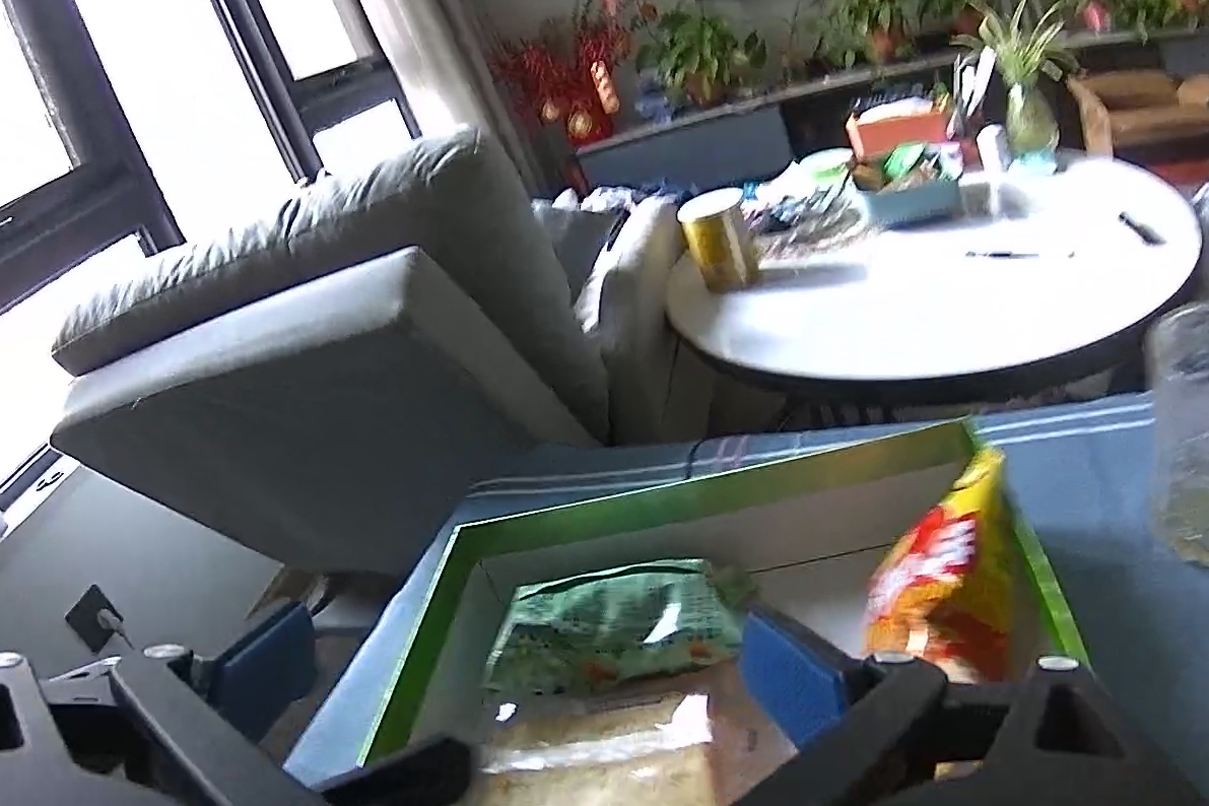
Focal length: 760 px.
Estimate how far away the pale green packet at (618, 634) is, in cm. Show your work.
Real size ≈ 5.2 cm
Endpoints: (606, 569), (628, 680)
Size in the image = √((628 − 606)² + (680 − 569)²) = 113 px
Depth = focal length × real size ÷ size in the image = 760 × 5.2 ÷ 113 = 35.0 cm
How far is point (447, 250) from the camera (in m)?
0.619
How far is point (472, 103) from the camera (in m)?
2.182
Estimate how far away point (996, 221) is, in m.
0.812
